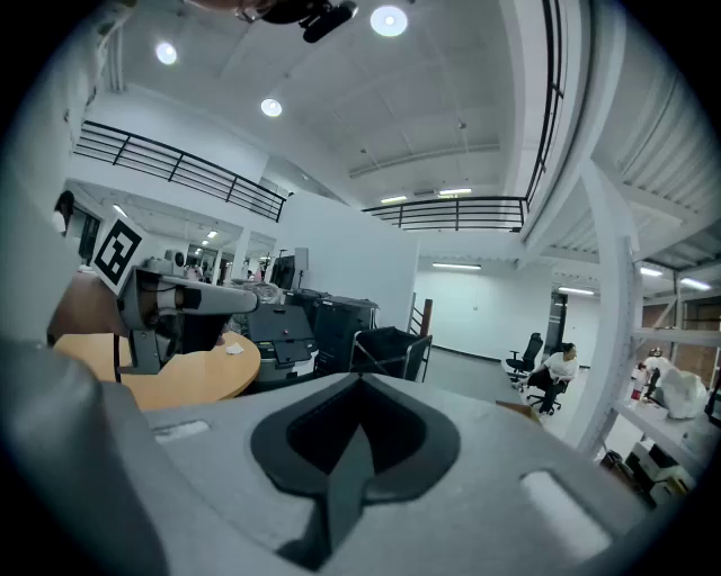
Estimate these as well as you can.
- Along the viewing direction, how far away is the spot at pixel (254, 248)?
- 4.45 m.
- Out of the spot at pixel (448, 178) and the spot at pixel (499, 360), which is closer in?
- The spot at pixel (499, 360).
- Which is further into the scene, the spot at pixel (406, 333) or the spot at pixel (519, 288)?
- The spot at pixel (519, 288).
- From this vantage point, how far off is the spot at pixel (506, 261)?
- 3.59 m.
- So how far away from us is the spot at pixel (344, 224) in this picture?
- 2.87 m.
